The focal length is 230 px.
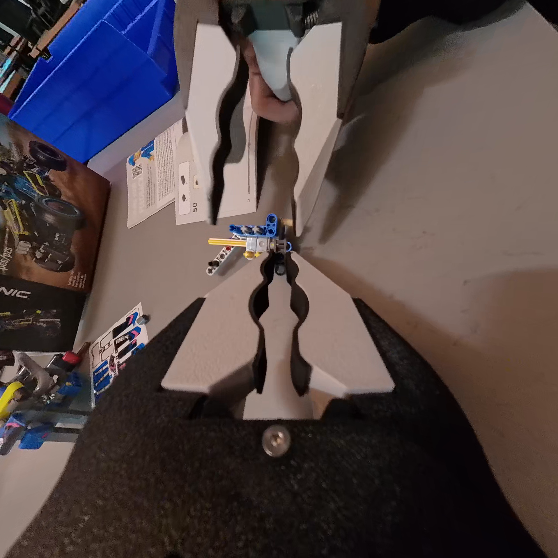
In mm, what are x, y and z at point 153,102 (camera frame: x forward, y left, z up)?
(370, 198, 278)

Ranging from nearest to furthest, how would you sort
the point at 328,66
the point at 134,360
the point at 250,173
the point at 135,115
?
the point at 134,360 → the point at 328,66 → the point at 250,173 → the point at 135,115

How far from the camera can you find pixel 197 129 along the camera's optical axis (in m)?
0.13

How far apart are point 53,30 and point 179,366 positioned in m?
3.56

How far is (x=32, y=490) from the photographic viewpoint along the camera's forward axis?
22.4cm

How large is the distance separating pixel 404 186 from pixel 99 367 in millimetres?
314

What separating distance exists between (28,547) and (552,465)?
0.16 metres

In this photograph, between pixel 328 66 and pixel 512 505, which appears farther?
pixel 328 66

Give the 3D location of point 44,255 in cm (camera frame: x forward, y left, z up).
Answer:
(26.0, 26.0, 2.6)

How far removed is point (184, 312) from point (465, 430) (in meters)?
0.09

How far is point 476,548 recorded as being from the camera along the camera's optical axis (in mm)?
37

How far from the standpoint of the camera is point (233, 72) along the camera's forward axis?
12.5cm

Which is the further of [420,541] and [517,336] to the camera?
[517,336]

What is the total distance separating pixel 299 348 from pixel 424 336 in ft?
0.28

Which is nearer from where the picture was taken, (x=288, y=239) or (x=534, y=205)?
(x=534, y=205)

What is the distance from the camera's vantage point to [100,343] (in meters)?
0.25

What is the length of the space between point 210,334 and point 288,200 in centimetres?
14.7

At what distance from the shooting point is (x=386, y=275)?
0.14 metres

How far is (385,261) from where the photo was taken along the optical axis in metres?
0.14

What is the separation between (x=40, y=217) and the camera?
0.875 feet

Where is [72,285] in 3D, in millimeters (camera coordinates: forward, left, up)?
(276, 243, -8)

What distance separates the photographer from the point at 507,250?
120mm

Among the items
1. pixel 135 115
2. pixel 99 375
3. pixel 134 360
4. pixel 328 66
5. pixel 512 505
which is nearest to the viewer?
pixel 134 360
